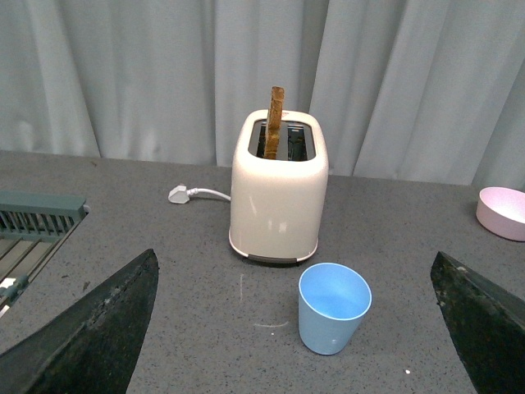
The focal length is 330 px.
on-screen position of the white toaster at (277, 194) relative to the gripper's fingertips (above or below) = above
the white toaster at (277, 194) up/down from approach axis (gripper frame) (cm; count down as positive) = 13.4
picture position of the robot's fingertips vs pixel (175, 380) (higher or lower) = higher
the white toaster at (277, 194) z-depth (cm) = 41.6
